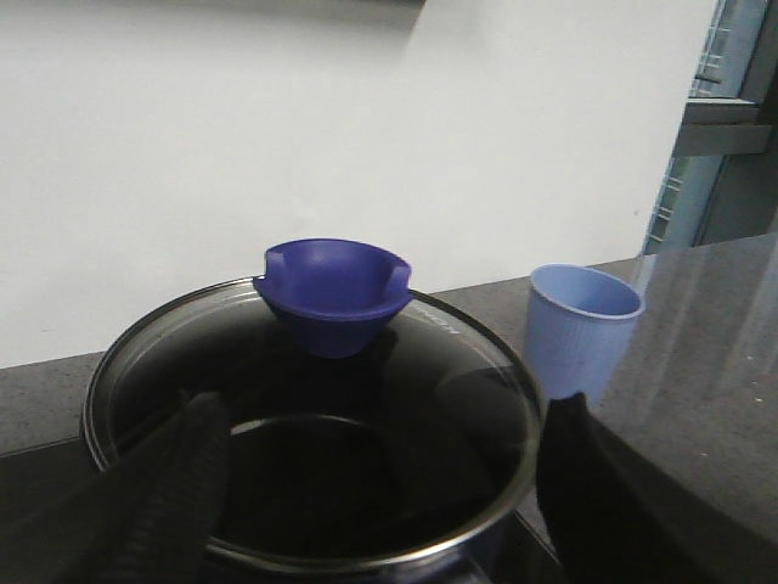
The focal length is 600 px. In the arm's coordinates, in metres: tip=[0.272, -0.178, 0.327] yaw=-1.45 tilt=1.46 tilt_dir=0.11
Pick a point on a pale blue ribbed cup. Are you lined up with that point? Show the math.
Pale blue ribbed cup: pixel (557, 349)
Going straight down, the gripper lands: below the picture
Gap right in the picture ≈ 0.139 m
Gap up in the picture ≈ 0.267 m
Picture right, in the arm's axes = (cos(yaw), sin(yaw)) = (cos(-1.45), sin(-1.45)) = (0.121, -0.993)
Picture up, in the arm's axes = (-sin(yaw), cos(yaw)) = (0.993, 0.121)
Move = gap right * picture right + gap up * picture up = 0.139 * (0.121, -0.993) + 0.267 * (0.993, 0.121) = (0.282, -0.106) m
Target = tip + move = (0.272, -0.178) + (0.282, -0.106) = (0.554, -0.284) m
Distance to move = sqrt(0.282^2 + (-0.106)^2) = 0.301 m
Lined up (within 0.02 m)? 0.301 >= 0.02, so no
